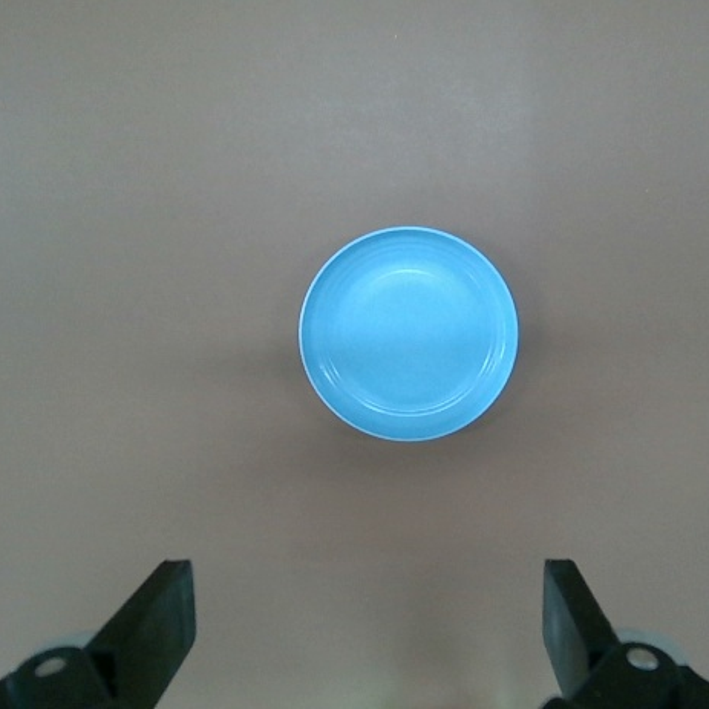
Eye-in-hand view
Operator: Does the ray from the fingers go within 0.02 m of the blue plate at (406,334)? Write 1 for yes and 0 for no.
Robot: 0
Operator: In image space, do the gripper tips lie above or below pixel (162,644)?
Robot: The gripper tips appear above pixel (162,644) in the photo.
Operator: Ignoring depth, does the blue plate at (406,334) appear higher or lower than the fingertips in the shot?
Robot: The blue plate at (406,334) is higher in the shot.
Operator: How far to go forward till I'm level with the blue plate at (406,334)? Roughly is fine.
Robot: Still 40 cm.
